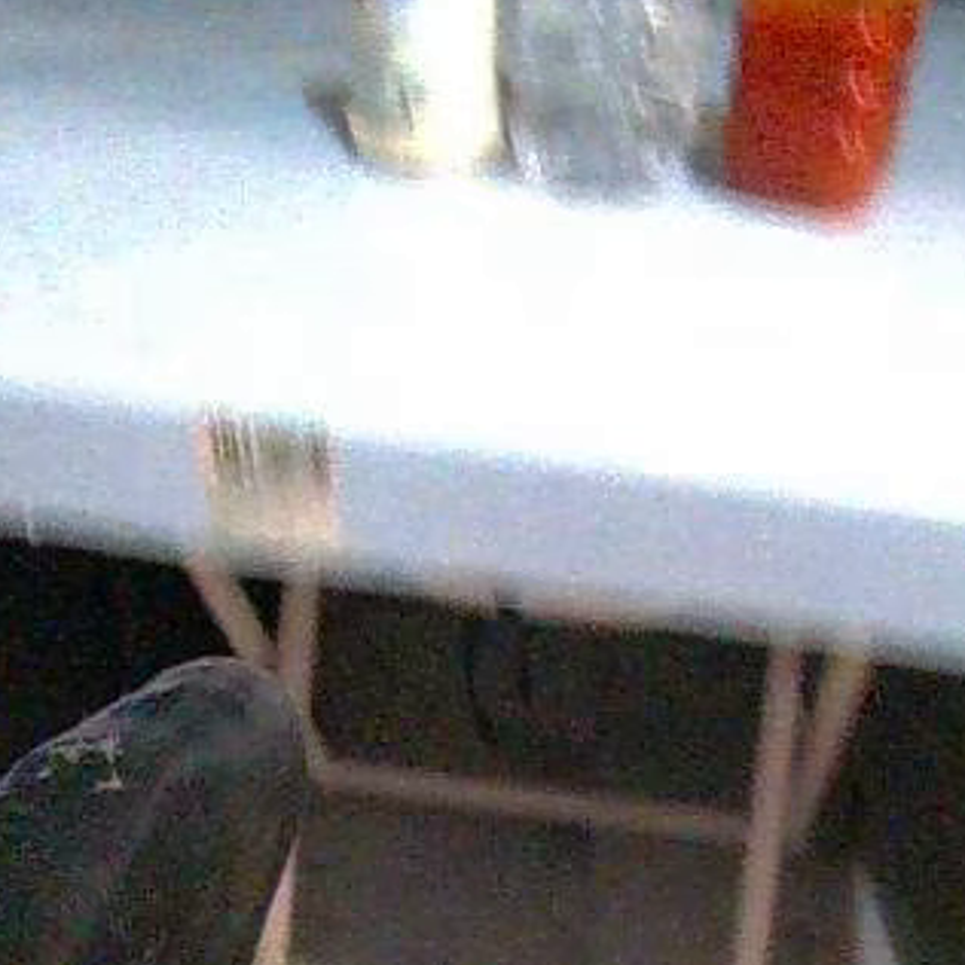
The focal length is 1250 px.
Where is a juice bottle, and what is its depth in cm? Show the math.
Location: (826, 74)
Edge pixels: (734, 61), (907, 81)
Size in pixels = sqrt((907 - 734)^2 + (81 - 61)^2) = 174 px
Actual size: about 5.4 cm
Distance from the camera = focal length * actual size / size in pixels = 1250 * 5.4 / 174 = 38.8 cm
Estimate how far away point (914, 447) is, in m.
0.279
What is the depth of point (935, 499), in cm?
26.0
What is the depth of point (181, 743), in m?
0.079
